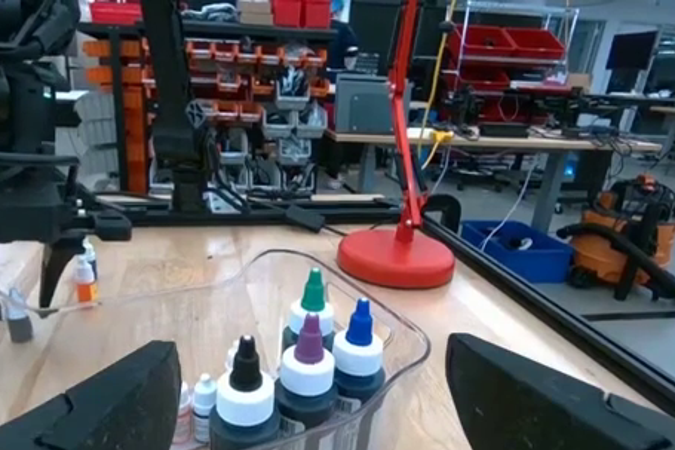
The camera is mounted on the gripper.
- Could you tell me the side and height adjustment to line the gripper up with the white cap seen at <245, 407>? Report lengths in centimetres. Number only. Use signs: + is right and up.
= (-2.2, -8.1)
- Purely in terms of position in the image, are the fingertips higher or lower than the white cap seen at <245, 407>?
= higher
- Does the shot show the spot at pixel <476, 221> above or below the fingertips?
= above
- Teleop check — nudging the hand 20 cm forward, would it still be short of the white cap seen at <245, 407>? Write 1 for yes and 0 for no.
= 0
